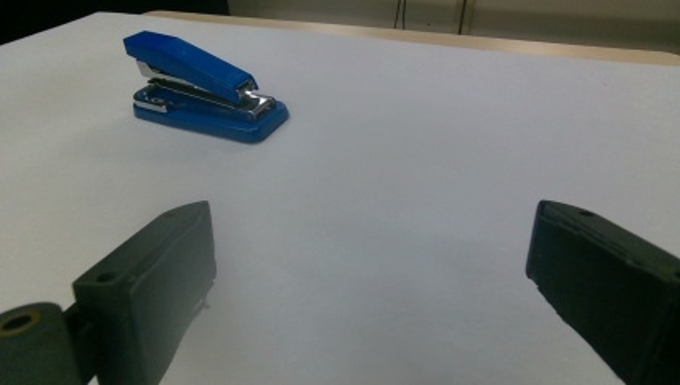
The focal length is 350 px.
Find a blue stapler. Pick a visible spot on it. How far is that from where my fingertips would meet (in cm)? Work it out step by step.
Where the fingertips would meet: pixel (367, 212), depth ≈ 11.2 cm
Blue stapler: pixel (199, 97), depth ≈ 26.6 cm
Forward = object depth - fingertip depth = 26.6 - 11.2 = 15.4 cm
Right of the fingertips ≈ -11.6 cm
Down from the fingertips ≈ -7.9 cm
Straight-line distance = √(forward² + right² + down²) = √(15.4² + (-11.6)² + (-7.9)²) = 20.8 cm
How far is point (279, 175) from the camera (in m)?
0.23
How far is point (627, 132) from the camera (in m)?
0.24
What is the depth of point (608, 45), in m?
1.24
